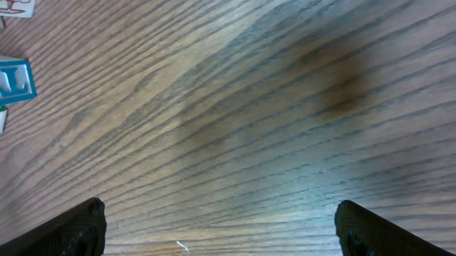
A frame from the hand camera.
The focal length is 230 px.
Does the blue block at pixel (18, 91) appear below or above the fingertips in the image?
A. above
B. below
A.
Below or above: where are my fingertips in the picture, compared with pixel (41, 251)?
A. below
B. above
B.
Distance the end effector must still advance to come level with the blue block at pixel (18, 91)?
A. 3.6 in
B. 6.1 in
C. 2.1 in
A.
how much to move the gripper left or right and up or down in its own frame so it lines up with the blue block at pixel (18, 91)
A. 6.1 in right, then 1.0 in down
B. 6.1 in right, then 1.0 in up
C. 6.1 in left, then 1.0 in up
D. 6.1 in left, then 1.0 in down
C.
